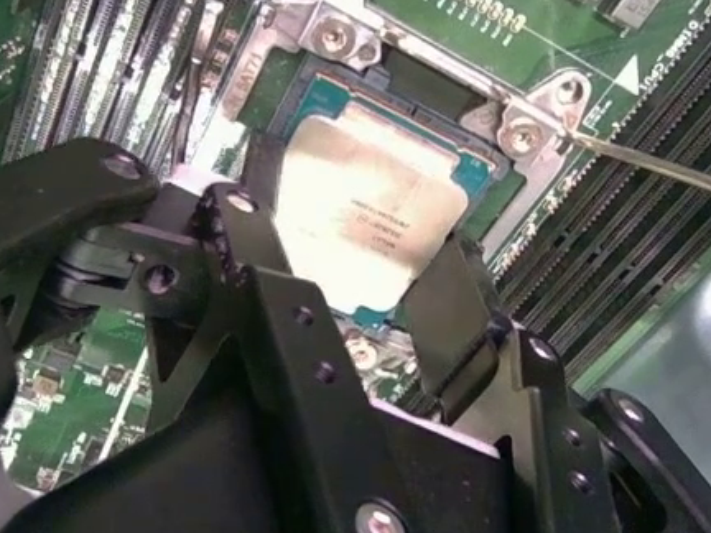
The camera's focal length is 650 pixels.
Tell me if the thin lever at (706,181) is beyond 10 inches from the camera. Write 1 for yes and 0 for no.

0

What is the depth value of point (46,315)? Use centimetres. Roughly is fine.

Depth: 9 centimetres.

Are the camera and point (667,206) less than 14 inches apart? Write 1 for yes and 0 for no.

1

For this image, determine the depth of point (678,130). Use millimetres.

It's 149 millimetres away.

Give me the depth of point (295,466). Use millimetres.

Around 66 millimetres.

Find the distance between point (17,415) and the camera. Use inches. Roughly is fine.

Maybe 8 inches.

